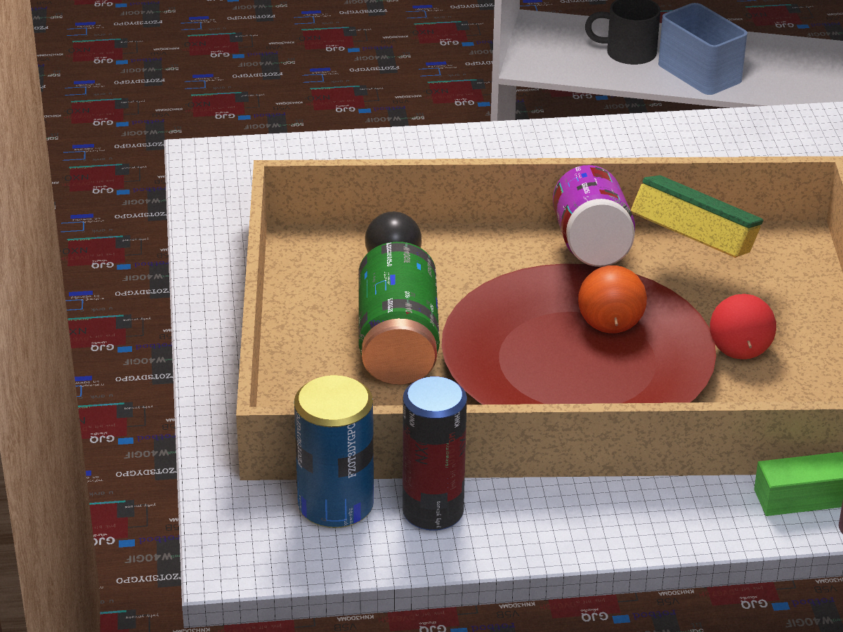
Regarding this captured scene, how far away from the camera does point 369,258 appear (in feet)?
6.628

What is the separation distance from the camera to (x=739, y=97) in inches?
125.71

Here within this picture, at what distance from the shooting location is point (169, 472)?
2911mm

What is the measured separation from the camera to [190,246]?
7.042 feet

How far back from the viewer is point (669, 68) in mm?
3248

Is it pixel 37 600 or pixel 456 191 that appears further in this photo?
pixel 456 191

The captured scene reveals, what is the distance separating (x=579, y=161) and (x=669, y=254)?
0.428 feet

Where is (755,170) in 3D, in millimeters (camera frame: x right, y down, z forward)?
(339, -148, 2148)

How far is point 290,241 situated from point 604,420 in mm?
461

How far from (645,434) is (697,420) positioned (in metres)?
0.046

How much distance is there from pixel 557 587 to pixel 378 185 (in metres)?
0.536

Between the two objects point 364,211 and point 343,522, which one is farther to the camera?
point 364,211

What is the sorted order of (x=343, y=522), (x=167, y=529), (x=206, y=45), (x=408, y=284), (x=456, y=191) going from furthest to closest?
(x=206, y=45) → (x=167, y=529) → (x=456, y=191) → (x=408, y=284) → (x=343, y=522)

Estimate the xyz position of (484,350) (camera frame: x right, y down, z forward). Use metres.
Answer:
(0.059, 0.032, 1.998)

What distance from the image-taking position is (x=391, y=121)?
363.4cm

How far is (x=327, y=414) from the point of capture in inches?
68.87

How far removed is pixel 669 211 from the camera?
2017 millimetres
